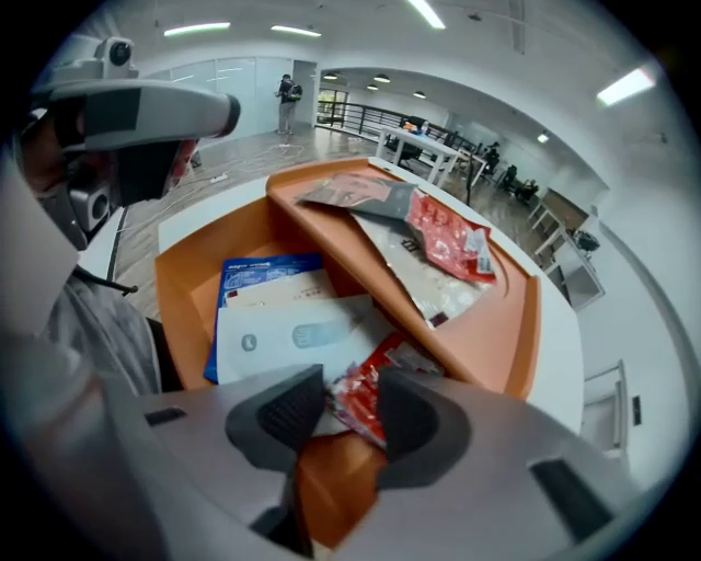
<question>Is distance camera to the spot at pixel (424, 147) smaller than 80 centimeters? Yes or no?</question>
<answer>no</answer>
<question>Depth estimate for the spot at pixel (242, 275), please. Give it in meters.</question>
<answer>0.13 meters</answer>
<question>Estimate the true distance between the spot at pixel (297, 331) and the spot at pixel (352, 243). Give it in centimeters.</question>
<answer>7 centimeters</answer>
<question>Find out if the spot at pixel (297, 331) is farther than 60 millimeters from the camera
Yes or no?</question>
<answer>yes</answer>
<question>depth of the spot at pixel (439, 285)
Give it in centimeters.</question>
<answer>8 centimeters</answer>
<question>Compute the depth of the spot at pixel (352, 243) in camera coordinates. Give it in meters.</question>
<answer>0.10 meters</answer>
